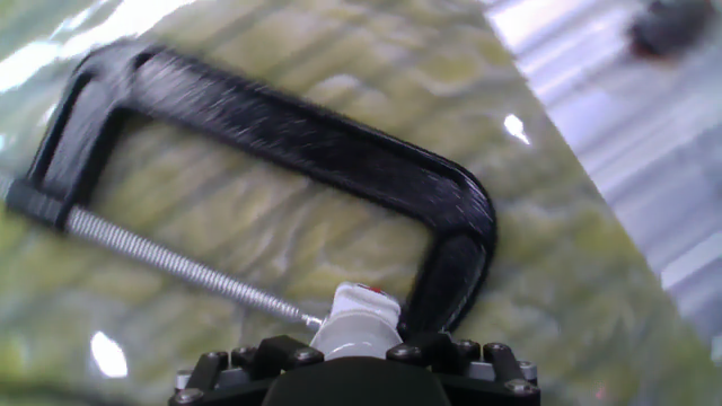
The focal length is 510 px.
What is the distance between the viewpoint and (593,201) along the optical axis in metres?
0.337

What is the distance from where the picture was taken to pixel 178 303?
33.8cm

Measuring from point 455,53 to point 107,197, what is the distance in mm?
250

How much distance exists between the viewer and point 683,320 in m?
0.335

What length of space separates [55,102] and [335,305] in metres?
0.231

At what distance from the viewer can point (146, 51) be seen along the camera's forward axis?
0.329 meters

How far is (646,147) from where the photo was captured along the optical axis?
0.340 meters

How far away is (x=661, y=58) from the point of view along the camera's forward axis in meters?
0.342

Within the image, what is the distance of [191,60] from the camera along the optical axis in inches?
12.88

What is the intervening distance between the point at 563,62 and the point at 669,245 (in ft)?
0.458

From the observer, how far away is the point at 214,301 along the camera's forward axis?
1.108 ft

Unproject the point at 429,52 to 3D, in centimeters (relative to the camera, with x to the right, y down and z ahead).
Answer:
(4.3, -9.7, 34.0)

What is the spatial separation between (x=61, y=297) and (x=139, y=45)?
17.4 centimetres

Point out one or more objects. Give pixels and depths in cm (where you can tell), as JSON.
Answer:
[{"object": "light bulb", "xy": [354, 334]}, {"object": "black C-clamp", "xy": [305, 142], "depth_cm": 32.7}, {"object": "small white socket fitting", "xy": [369, 298], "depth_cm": 31.1}]

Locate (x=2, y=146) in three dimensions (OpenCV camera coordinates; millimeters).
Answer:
(-241, -35, 341)
